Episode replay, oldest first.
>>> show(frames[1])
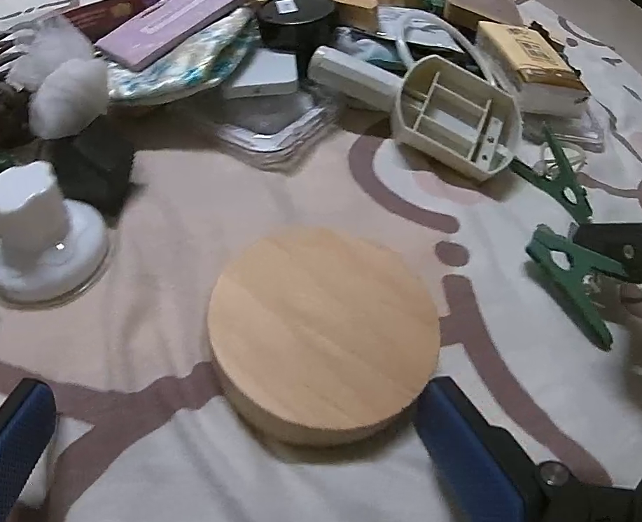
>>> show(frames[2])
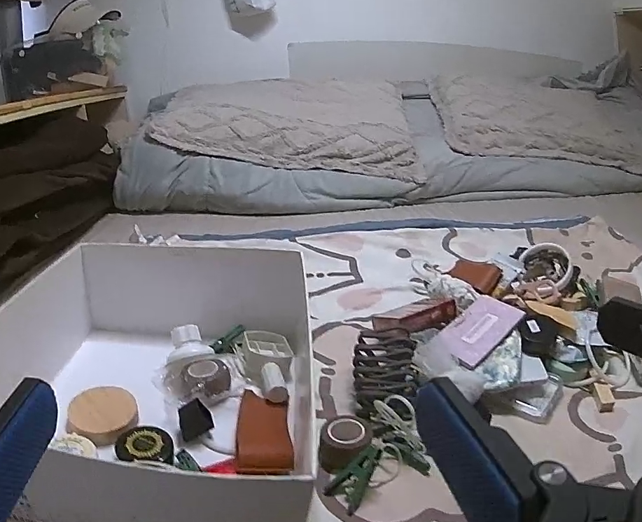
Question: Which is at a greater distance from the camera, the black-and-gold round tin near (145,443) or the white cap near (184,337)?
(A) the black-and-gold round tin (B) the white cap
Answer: (B)

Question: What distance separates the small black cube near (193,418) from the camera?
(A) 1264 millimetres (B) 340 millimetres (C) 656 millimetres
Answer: (B)

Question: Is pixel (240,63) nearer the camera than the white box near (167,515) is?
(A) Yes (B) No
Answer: (B)

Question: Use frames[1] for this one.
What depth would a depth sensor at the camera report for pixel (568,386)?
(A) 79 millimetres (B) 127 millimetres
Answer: (B)

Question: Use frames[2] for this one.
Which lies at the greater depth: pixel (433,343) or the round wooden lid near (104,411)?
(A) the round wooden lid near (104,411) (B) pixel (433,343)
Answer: (B)

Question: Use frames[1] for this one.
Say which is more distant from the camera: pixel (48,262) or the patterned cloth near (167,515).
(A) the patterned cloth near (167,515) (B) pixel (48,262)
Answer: (B)

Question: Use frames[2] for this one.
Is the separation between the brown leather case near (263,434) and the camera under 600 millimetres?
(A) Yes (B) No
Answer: (A)

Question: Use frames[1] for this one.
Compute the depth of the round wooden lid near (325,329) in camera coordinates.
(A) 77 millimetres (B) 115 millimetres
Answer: (B)

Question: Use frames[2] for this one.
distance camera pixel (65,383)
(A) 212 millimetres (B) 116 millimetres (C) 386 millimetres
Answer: (C)

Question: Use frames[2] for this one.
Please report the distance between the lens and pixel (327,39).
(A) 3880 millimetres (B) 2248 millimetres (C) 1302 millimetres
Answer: (C)

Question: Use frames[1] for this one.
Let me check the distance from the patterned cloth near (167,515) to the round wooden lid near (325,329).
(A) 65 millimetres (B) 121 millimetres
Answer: (A)

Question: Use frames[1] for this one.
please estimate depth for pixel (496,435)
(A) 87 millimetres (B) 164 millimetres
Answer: (A)

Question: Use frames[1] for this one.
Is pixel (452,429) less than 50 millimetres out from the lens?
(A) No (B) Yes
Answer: (A)

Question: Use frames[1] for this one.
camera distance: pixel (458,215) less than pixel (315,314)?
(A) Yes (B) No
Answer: (B)

